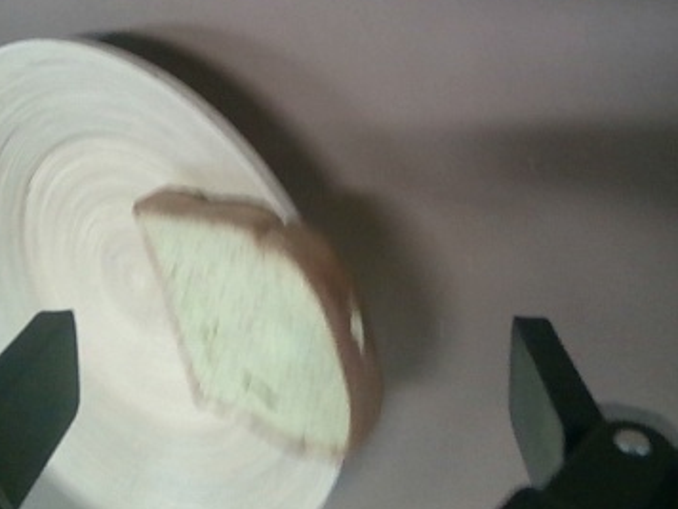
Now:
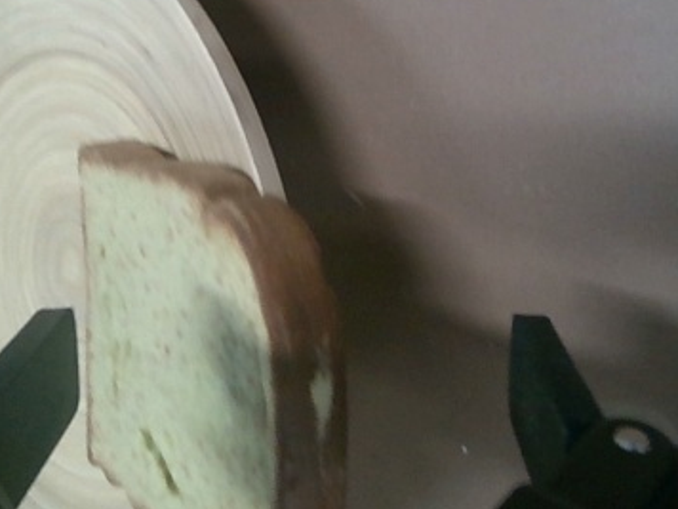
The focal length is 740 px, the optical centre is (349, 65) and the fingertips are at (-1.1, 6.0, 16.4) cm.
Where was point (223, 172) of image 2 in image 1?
[255, 207]
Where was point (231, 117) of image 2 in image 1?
[244, 166]
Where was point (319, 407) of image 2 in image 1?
[356, 333]
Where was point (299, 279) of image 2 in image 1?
[328, 267]
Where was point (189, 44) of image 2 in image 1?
[199, 121]
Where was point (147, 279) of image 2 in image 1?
[220, 287]
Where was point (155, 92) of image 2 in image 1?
[177, 153]
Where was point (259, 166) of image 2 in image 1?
[276, 197]
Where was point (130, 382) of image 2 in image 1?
[222, 349]
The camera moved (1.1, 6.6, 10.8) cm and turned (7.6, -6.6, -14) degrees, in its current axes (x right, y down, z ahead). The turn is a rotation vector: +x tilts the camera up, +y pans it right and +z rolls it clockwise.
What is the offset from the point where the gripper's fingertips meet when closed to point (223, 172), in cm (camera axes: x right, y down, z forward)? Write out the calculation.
Match in image 1: (255, 207)
Lens distortion: small
Corrected for the turn = (255, 207) rotated by (-7.6, 6.6, 14) degrees = (294, 291)
Shift in y = 291 − 172 = 119 px
Pixels from centre = 291 − 65 = 226 px
Depth = (focal length × move down − pixels from centre × move ahead) ÷ shift = (740 × 6.6 − 226 × 10.8) ÷ 119 = (4884 − 2440.8) ÷ 119 = 2443.2 ÷ 119 = 20.5 cm
Right of the camera = (x − centre x) × depth ÷ focal length = (223 − 349) × 20.5 ÷ 740 = -3.5 cm
Down from the camera = (y − centre y) × depth ÷ focal length = (172 − 65) × 20.5 ÷ 740 = 3.0 cm
From the fingertips = (right, down, depth) − fingertips = (-3.5, 3.0, 20.5) − (-1.1, 6.0, 16.4) = (-2.4, -3.0, 4.1) cm
If I closed now, would that point be between the fingertips? no
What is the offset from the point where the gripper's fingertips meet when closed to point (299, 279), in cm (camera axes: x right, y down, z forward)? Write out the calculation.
Match in image 1: (328, 267)
Lens distortion: small
Corrected for the turn = (328, 267) rotated by (-7.6, 6.6, 14) degrees = (351, 375)
Shift in y = 375 − 279 = 96 px
Pixels from centre = 375 − 65 = 310 px
Depth = (focal length × move down − pixels from centre × move ahead) ÷ shift = (740 × 6.6 − 310 × 10.8) ÷ 96 = (4884 − 3348) ÷ 96 = 1536 ÷ 96 = 16.0 cm
Right of the camera = (x − centre x) × depth ÷ focal length = (299 − 349) × 16.0 ÷ 740 = -1.1 cm
Down from the camera = (y − centre y) × depth ÷ focal length = (279 − 65) × 16.0 ÷ 740 = 4.6 cm
From the fingertips = (right, down, depth) − fingertips = (-1.1, 4.6, 16.0) − (-1.1, 6.0, 16.4) = (0.0, -1.4, -0.4) cm
If I closed now, would that point be between the fingertips? maybe
